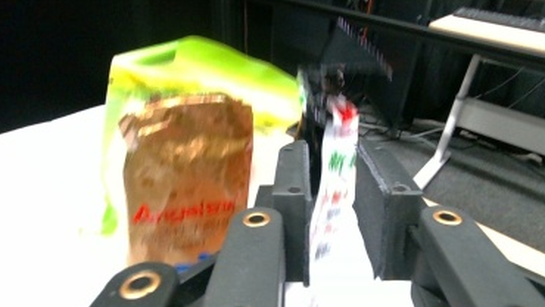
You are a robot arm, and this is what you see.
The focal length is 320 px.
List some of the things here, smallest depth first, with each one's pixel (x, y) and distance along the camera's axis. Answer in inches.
1. brown snack bag: [187, 164]; 7.9 in
2. green plastic bag: [189, 65]; 8.2 in

